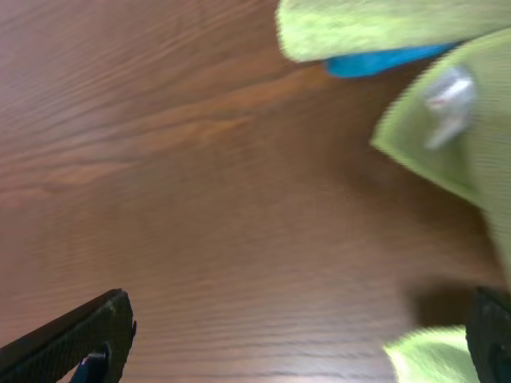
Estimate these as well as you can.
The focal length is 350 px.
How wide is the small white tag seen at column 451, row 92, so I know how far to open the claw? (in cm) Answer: 1.8cm.
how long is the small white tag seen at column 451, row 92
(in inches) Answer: 1.2in.
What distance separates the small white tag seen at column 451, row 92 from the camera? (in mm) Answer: 149mm.
